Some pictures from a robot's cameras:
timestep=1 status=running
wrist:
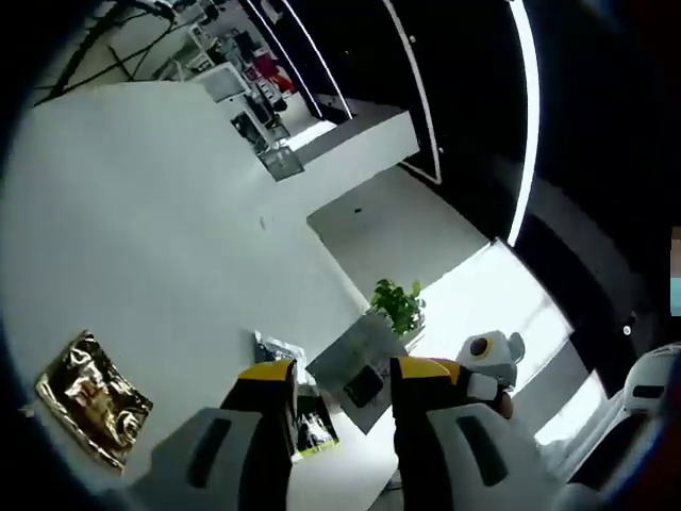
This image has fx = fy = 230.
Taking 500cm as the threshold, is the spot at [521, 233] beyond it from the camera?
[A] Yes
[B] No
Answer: B
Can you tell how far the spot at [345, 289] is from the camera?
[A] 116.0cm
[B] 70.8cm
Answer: A
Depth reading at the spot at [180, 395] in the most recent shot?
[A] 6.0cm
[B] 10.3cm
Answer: B
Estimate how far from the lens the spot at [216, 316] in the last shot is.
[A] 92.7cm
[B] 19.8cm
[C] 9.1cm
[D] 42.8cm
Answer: B
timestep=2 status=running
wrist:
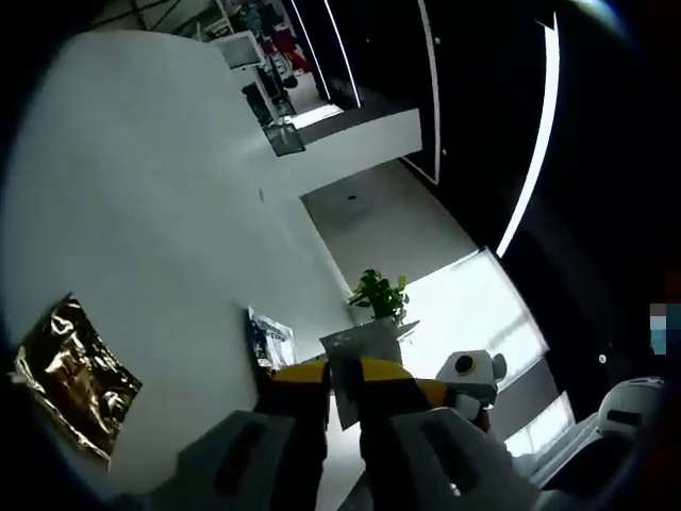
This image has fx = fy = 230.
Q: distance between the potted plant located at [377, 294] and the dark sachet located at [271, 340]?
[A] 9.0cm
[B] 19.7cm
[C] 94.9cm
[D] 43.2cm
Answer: C
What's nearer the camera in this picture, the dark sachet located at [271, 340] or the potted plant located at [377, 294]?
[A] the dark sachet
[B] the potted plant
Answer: A
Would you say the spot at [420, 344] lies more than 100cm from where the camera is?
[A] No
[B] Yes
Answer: B
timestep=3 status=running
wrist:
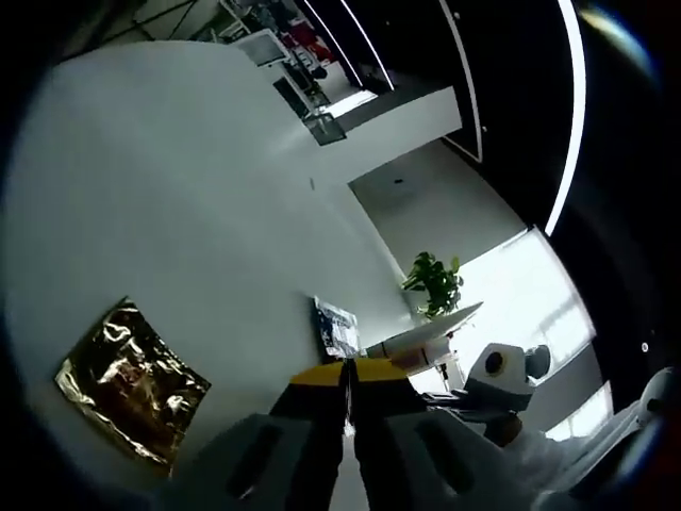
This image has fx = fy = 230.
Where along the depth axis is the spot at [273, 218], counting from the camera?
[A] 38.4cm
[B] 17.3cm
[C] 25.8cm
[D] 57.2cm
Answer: C
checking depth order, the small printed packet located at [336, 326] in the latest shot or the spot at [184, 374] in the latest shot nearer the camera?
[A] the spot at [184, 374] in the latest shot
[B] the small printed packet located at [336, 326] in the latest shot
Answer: A
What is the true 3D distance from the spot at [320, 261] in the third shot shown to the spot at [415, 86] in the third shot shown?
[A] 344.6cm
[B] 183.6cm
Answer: A
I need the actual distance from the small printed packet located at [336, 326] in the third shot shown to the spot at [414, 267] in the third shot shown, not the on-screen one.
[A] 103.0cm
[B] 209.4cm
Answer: A
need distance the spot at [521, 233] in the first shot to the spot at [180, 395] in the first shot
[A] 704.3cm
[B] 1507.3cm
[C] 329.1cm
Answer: C
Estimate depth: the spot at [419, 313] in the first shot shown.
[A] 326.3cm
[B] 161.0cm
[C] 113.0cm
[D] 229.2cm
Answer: C
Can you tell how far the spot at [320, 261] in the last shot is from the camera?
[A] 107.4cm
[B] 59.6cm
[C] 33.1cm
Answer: C
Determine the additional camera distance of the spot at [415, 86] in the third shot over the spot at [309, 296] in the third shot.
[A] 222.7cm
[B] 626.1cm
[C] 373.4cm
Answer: A
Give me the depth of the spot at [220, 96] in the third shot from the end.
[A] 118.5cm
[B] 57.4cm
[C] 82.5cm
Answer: A
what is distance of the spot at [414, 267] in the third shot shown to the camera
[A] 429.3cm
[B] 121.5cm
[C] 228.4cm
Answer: B
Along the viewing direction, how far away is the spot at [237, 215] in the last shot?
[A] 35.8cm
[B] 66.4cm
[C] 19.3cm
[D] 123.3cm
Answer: C
